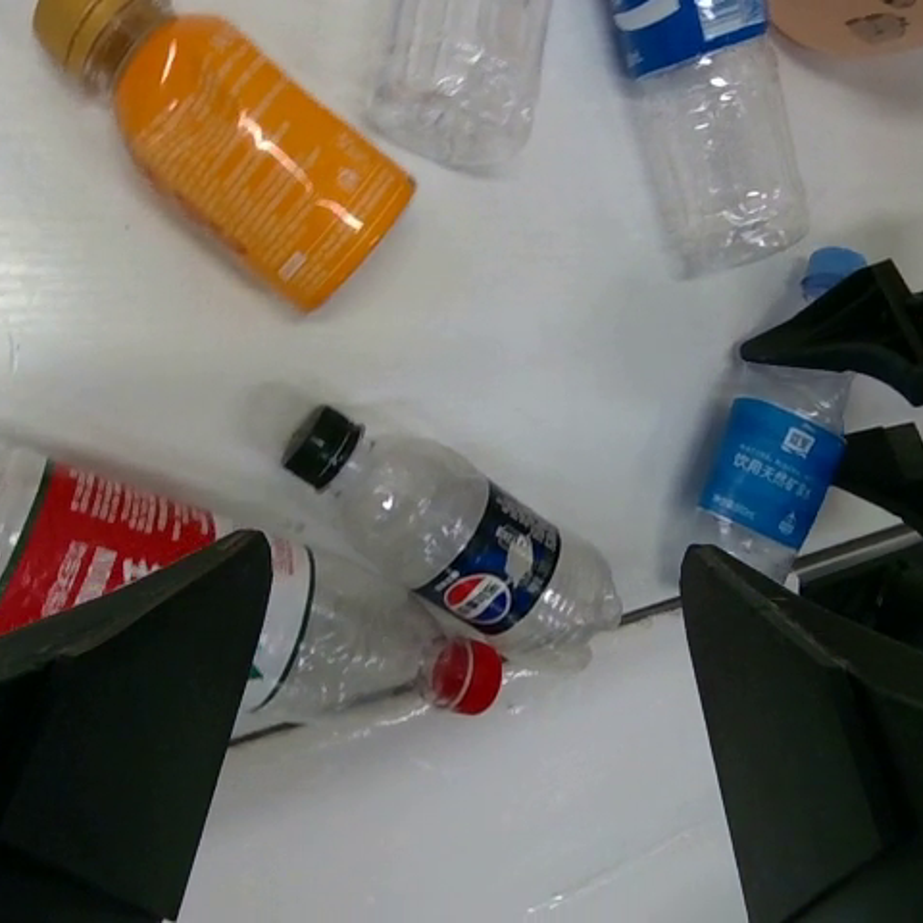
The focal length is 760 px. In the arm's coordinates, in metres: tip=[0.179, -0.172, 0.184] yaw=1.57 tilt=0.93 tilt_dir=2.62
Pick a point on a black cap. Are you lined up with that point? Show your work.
Black cap: at (325, 447)
Spot straight below the gripper: (242, 467)
Error right in the image ≈ 0.023 m
Error up in the image ≈ 0.009 m
Image right, in the arm's axes = (cos(yaw), sin(yaw)) = (cos(1.57), sin(1.57)) = (0.001, 1.000)
Image up, in the arm's axes = (-sin(yaw), cos(yaw)) = (-1.000, 0.001)
Move = error right * image right + error up * image up = 0.023 * (0.001, 1.000) + 0.009 * (-1.000, 0.001) = (-0.009, 0.023) m
Goal = tip + move = (0.179, -0.172) + (-0.009, 0.023) = (0.170, -0.149) m
Distance to move = sqrt((-0.009)^2 + 0.023^2) = 0.025 m
Lined up (within 0.02 m)? 0.025 >= 0.02, so no
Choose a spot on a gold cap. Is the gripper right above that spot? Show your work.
Gold cap: at (79, 31)
Spot straight below the gripper: (242, 467)
Error right in the image ≈ -0.051 m
Error up in the image ≈ 0.136 m
Image right, in the arm's axes = (cos(yaw), sin(yaw)) = (cos(1.57), sin(1.57)) = (0.001, 1.000)
Image up, in the arm's axes = (-sin(yaw), cos(yaw)) = (-1.000, 0.001)
Move = error right * image right + error up * image up = -0.051 * (0.001, 1.000) + 0.136 * (-1.000, 0.001) = (-0.136, -0.051) m
Goal = tip + move = (0.179, -0.172) + (-0.136, -0.051) = (0.043, -0.223) m
Distance to move = sqrt((-0.136)^2 + (-0.051)^2) = 0.145 m
Lined up (within 0.02 m)? 0.145 >= 0.02, so no
